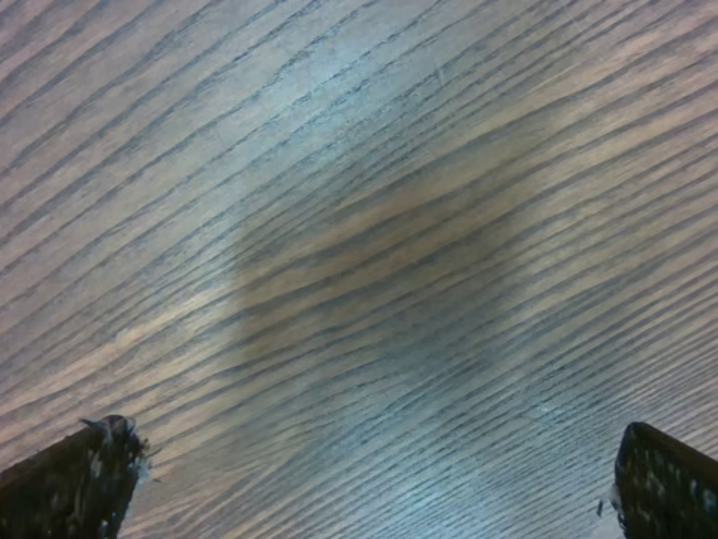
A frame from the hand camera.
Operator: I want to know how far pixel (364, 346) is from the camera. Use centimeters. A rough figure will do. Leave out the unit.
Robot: 18
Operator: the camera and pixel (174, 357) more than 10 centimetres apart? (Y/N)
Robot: Y
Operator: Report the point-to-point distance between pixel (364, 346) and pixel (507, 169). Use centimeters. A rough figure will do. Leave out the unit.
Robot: 8
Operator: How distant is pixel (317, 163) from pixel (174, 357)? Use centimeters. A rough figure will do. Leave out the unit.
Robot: 9
